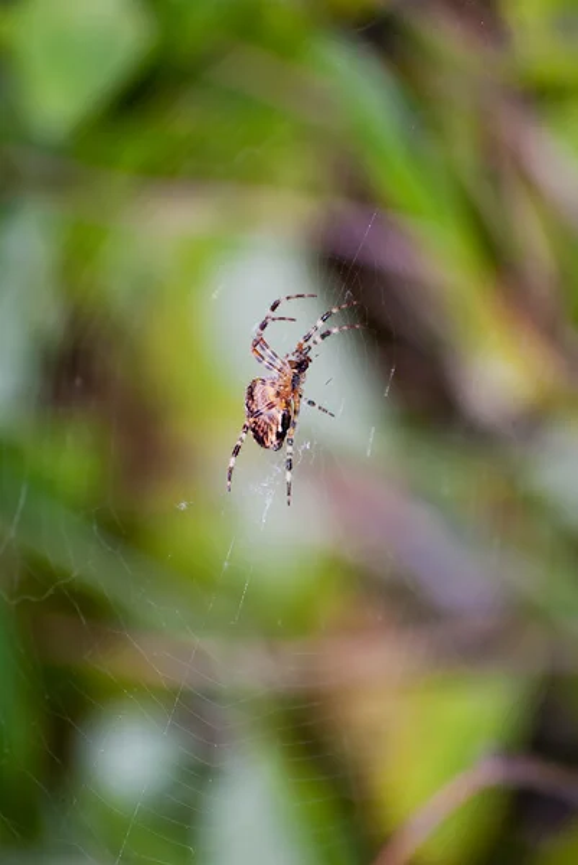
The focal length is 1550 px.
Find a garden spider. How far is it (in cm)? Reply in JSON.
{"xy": [281, 388], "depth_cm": 21.7}
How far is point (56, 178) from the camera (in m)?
0.222
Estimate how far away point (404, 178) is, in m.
0.207
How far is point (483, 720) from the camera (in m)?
0.204
